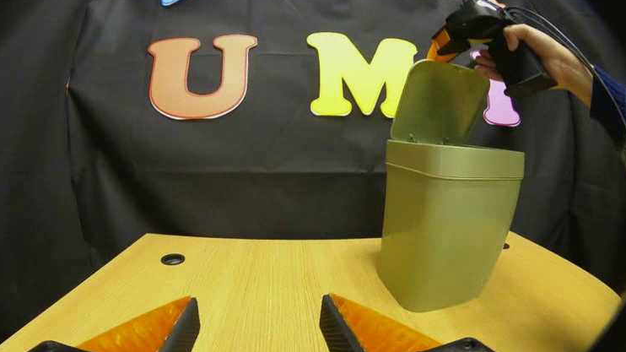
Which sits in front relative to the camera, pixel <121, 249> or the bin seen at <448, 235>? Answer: The bin seen at <448, 235>.
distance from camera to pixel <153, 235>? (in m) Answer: 0.551 metres.
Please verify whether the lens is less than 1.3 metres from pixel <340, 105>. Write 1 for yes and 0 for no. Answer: 1
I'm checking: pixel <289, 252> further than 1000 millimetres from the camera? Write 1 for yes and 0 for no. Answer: 0
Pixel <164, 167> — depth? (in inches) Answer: 22.7 inches.
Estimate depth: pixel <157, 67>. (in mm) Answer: 562 millimetres.
